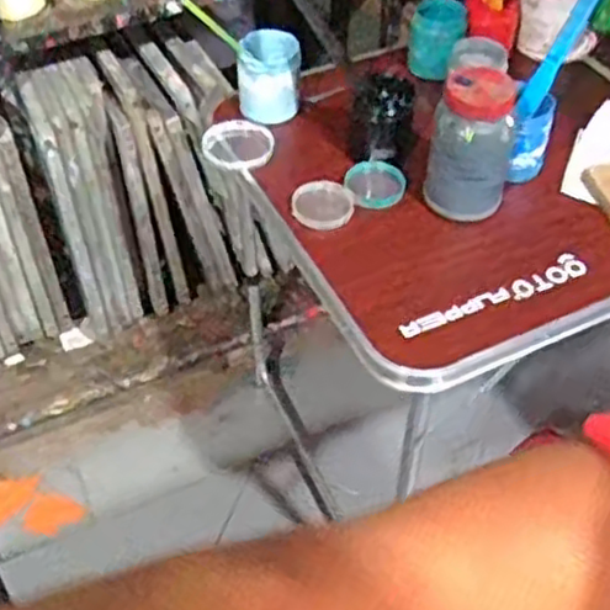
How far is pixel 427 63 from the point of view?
4.302ft

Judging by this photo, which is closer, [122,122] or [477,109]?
[477,109]

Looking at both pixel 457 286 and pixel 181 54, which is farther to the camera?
pixel 181 54

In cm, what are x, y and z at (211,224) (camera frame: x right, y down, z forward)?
(-17.6, -15.1, 161.9)

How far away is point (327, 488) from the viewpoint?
1.617 m

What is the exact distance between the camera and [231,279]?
169.8 cm

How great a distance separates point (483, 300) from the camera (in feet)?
3.327

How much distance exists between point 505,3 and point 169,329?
34.21 inches

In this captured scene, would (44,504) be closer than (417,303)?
No

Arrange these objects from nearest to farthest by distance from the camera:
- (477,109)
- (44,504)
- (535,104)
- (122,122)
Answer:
(477,109) < (535,104) < (122,122) < (44,504)

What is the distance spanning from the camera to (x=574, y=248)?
109.0cm

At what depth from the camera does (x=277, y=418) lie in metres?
1.740

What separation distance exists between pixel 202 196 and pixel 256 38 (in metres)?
0.438

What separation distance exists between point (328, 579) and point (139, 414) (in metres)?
1.509

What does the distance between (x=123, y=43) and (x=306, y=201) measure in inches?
25.35

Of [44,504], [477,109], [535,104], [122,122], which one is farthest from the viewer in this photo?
[44,504]

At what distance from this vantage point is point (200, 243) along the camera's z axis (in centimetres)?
165.0

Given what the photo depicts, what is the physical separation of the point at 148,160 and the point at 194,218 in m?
0.169

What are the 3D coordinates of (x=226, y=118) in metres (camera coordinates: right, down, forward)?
(-0.119, -0.280, 1.290)

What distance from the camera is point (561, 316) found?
1.031 metres

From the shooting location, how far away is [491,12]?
126.5cm

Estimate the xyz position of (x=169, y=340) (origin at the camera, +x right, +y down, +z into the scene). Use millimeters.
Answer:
(-268, 70, 1705)

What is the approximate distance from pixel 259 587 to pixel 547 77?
3.402ft
